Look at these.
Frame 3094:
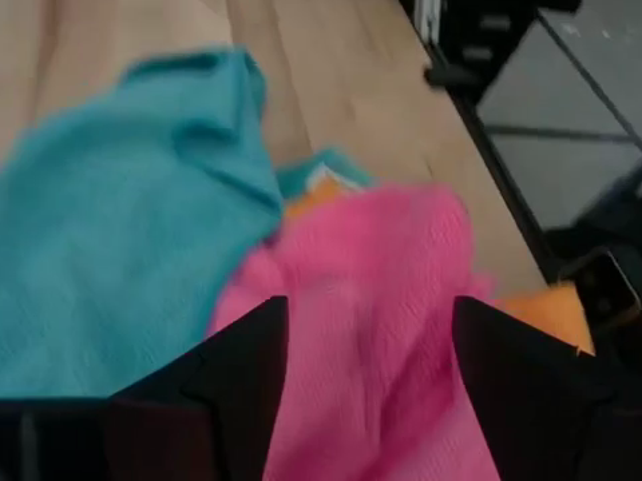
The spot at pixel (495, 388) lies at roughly 8.2 centimeters from the camera.
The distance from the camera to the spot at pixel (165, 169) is 25.6 centimeters.
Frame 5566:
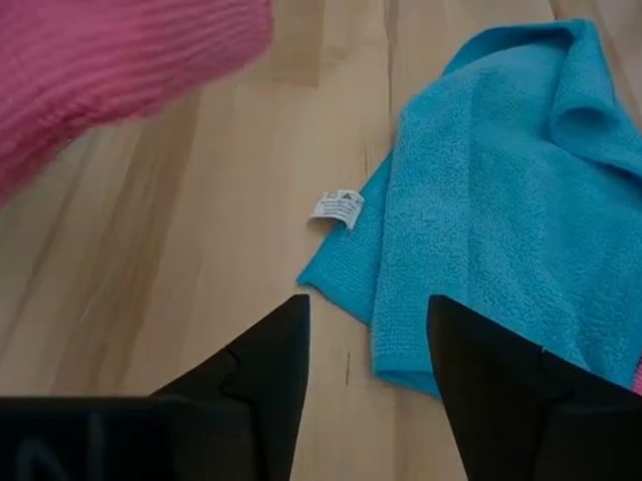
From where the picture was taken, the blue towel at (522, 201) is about 22.1 centimeters away.
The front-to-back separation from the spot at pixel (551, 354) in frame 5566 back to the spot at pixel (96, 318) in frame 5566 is 11.2 centimeters.
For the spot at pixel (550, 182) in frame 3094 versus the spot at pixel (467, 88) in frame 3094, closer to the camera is the spot at pixel (467, 88) in frame 3094.
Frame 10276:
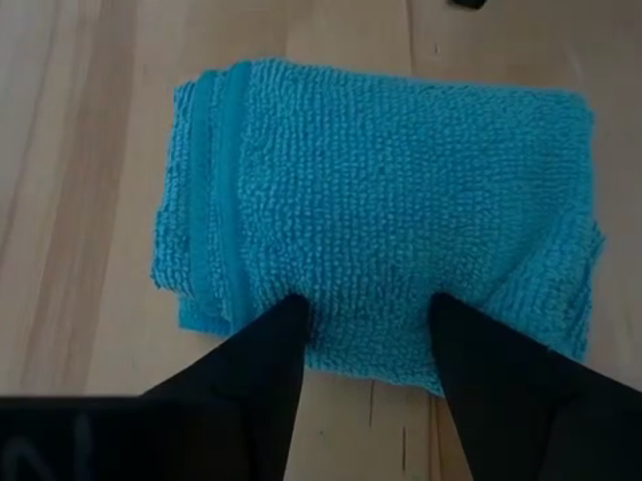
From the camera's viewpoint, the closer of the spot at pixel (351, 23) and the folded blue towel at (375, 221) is the folded blue towel at (375, 221).
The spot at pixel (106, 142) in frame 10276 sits 17.0 centimeters from the camera.
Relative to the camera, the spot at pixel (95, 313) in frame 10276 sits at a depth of 14.6 centimeters.
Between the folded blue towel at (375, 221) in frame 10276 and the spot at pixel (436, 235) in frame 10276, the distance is 1.5 centimeters.
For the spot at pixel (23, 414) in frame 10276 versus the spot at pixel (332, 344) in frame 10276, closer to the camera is the spot at pixel (23, 414) in frame 10276.
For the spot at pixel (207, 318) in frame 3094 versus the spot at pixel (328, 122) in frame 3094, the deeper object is the spot at pixel (328, 122) in frame 3094.
